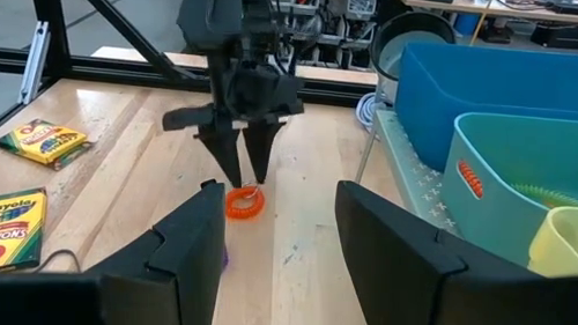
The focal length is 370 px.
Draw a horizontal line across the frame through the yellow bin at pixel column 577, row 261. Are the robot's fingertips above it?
yes
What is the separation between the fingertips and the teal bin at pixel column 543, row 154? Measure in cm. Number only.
25.6
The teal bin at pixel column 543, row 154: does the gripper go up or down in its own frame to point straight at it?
down
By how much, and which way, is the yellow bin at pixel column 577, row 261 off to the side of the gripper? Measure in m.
right 0.120
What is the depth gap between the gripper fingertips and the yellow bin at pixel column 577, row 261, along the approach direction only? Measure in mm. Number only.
22
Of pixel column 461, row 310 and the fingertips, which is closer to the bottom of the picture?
pixel column 461, row 310
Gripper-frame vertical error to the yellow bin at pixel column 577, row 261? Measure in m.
down 0.043
